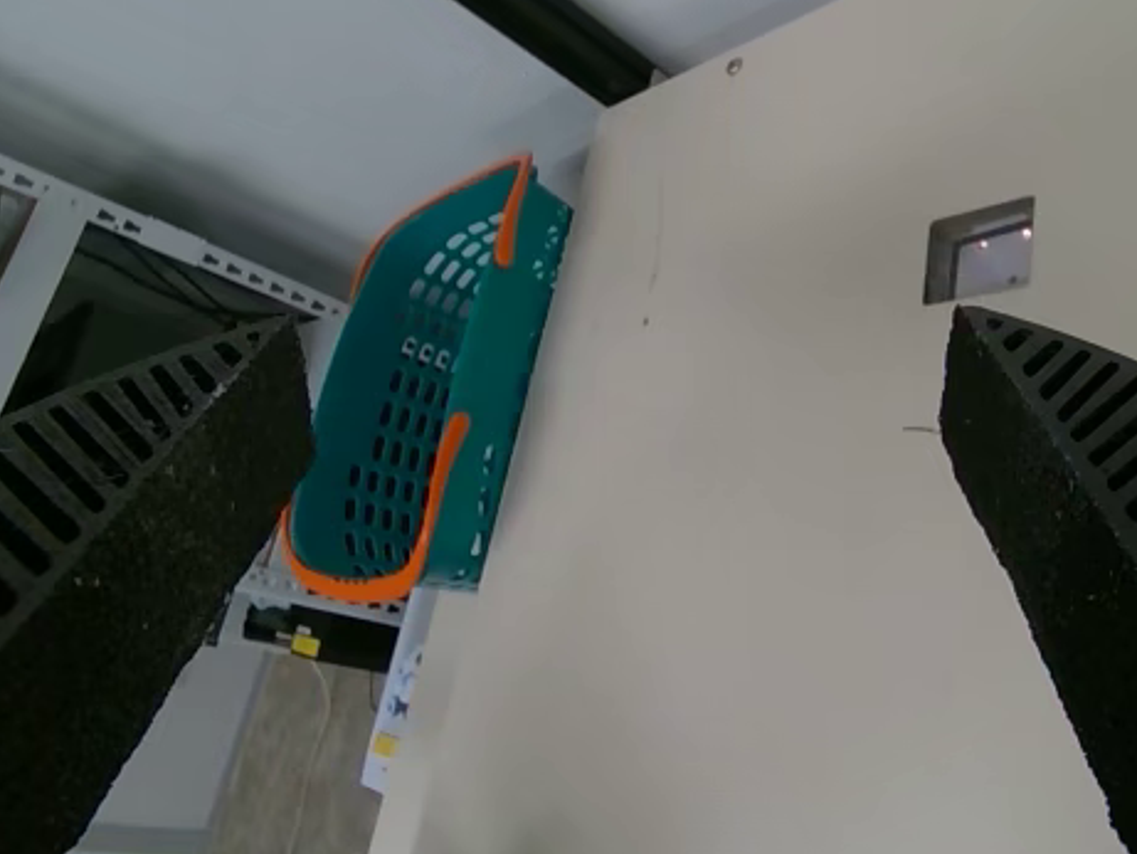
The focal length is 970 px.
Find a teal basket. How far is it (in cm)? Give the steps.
Position in the image: (393, 512)
Edges: (368, 603), (474, 179)
Size in pixels = √((474 - 368)² + (603 - 179)²) = 437 px
Physical size ≈ 38.5 cm
Depth = focal length × physical size / size in pixels = 970 × 38.5 / 437 = 85.5 cm
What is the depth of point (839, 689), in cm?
46.8
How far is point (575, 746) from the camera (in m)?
0.585
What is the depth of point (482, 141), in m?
1.038
